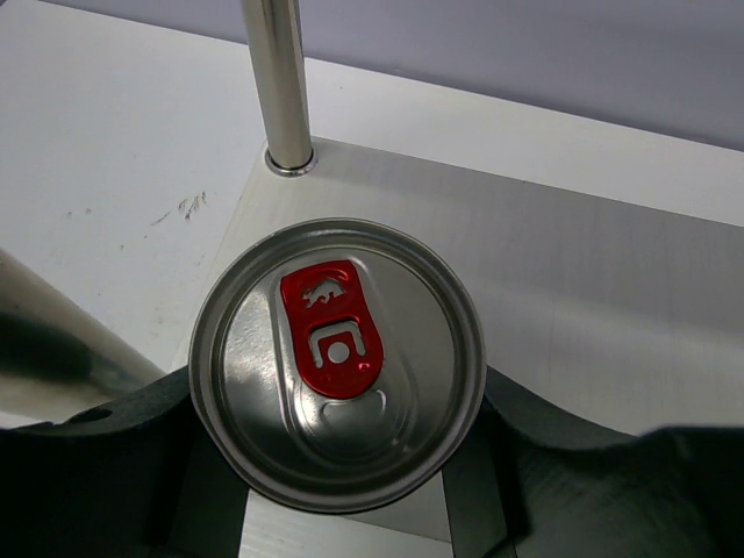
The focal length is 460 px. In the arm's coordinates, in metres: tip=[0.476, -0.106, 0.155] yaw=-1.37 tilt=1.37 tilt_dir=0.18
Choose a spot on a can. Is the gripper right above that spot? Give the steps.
Can: pixel (337, 357)
Spot straight below the gripper: (352, 336)
Error right in the picture ≈ -0.005 m
Error up in the picture ≈ -0.028 m
Picture right, in the arm's axes = (cos(yaw), sin(yaw)) = (cos(-1.37), sin(-1.37)) = (0.199, -0.980)
Picture up, in the arm's axes = (-sin(yaw), cos(yaw)) = (0.980, 0.199)
Move = error right · picture right + error up · picture up = -0.005 · (0.199, -0.980) + (-0.028) · (0.980, 0.199) = (-0.028, -0.001) m
Target = tip + move = (0.476, -0.106) + (-0.028, -0.001) = (0.448, -0.107) m
Length of the move = √((-0.028)² + (-0.001)²) = 0.028 m
Lined up (within 0.02 m)? 0.028 ≥ 0.02, so no
